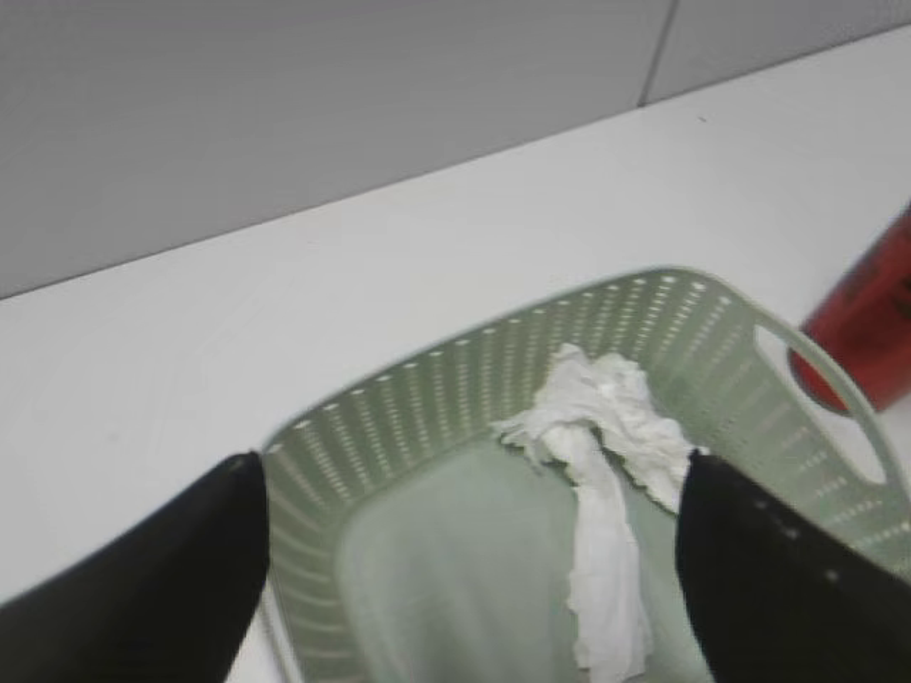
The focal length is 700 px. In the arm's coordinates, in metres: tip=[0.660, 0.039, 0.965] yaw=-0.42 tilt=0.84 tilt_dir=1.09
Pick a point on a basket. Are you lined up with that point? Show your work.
Basket: pixel (422, 544)
Going straight down, the gripper lands at: (429, 617)
Gap right in the picture: about -0.004 m
Gap up in the picture: about 0.029 m
Picture right, in the arm's axes = (cos(yaw), sin(yaw)) = (cos(-0.42), sin(-0.42)) = (0.913, -0.408)
Picture up, in the arm's axes = (-sin(yaw), cos(yaw)) = (0.408, 0.913)
Move = gap right * picture right + gap up * picture up = -0.004 * (0.913, -0.408) + 0.029 * (0.408, 0.913) = (0.008, 0.028) m
Goal = tip + move = (0.660, 0.039) + (0.008, 0.028) = (0.668, 0.067) m
Length of the move = sqrt(0.008^2 + 0.028^2) = 0.029 m
Lined up (within 0.02 m)? 0.029 >= 0.02, so no
